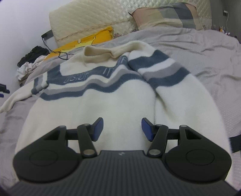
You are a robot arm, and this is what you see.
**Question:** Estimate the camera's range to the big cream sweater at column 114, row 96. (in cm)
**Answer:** 26.2 cm

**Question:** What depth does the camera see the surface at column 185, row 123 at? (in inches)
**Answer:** 6.5 in

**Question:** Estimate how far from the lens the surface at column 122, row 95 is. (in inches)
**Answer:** 10.0 in

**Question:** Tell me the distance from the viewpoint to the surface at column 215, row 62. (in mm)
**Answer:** 336 mm

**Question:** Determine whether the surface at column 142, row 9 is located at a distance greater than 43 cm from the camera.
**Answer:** Yes

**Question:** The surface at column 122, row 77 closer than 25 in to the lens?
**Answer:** Yes

